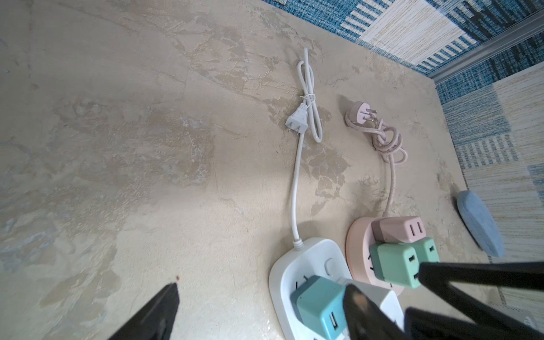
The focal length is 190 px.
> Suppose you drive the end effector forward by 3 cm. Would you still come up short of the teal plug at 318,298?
Yep
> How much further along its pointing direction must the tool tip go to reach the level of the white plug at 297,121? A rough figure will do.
About 0.21 m
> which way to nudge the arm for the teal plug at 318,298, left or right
Right
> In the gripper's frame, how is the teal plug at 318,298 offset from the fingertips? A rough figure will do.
Right: 0.05 m; down: 0.09 m; forward: 0.04 m
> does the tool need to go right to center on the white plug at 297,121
Yep
